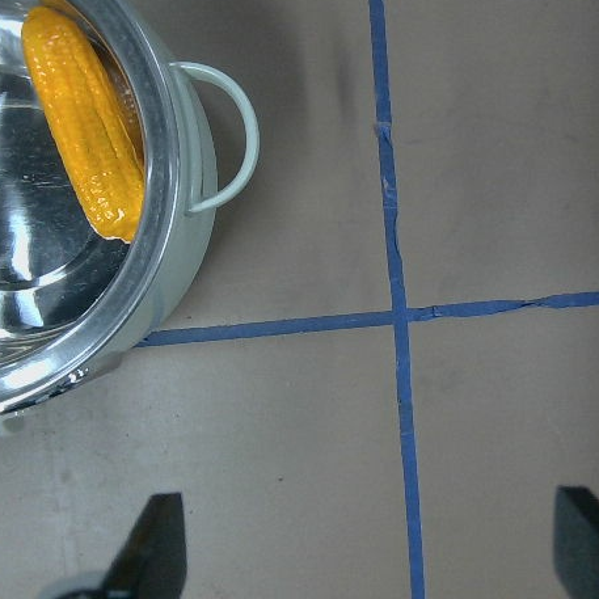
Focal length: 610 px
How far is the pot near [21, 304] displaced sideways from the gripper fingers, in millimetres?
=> Left: 201 millimetres
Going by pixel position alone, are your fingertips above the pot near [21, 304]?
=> No
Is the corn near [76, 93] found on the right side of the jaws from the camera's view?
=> No
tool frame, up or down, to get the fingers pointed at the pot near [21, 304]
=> Up
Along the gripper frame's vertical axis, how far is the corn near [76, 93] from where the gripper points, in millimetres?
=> Up: 143 millimetres
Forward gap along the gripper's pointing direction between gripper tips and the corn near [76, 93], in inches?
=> Approx. 6.6 inches
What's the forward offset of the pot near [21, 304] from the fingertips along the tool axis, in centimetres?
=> Approx. 22.5 centimetres
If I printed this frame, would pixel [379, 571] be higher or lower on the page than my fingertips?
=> Lower
